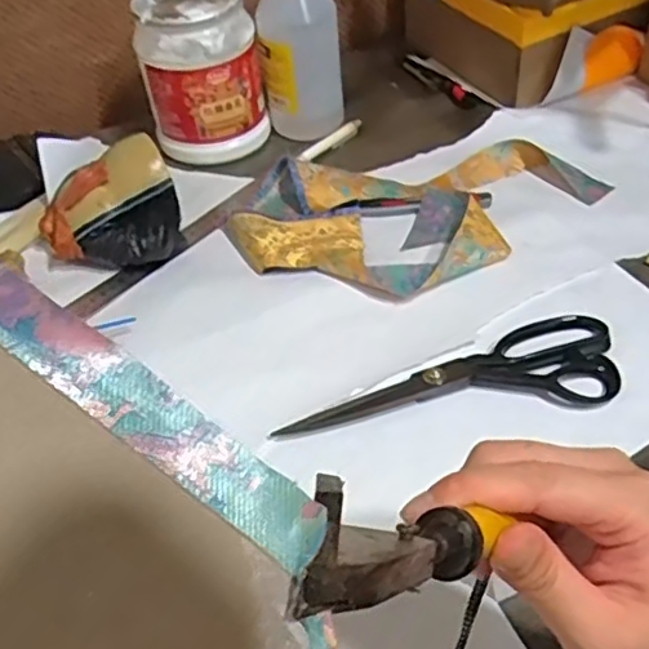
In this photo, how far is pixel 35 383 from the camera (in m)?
0.144

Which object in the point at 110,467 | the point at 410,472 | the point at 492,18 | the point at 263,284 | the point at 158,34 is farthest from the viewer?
the point at 492,18

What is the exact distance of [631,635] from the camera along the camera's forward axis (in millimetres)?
239

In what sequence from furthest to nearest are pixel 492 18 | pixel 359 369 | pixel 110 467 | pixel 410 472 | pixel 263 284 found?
pixel 492 18
pixel 263 284
pixel 359 369
pixel 410 472
pixel 110 467

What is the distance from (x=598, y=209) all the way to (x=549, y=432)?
0.246 meters

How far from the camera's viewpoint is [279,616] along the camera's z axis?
0.142 meters

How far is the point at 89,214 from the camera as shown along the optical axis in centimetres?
61.0

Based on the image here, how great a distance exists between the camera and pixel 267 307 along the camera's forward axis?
58.0cm

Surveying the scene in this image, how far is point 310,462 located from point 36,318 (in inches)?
12.86

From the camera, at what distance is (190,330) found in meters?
0.570

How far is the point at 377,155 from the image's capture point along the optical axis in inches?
29.26

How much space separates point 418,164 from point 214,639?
613 mm

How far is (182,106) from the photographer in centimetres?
68.9

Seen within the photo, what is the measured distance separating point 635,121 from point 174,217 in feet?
1.459

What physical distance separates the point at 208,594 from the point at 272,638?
15 millimetres

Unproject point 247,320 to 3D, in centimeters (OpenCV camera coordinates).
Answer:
(-6.0, -0.3, 57.4)

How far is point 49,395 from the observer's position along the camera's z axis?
145 millimetres

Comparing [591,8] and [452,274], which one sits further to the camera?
[591,8]

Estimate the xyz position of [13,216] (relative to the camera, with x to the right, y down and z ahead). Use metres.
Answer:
(-0.290, -0.101, 0.711)

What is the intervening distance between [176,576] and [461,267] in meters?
0.460

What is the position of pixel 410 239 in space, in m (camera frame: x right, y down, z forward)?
(0.073, -0.071, 0.619)

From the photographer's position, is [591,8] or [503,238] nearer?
[503,238]

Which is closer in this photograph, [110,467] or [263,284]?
[110,467]
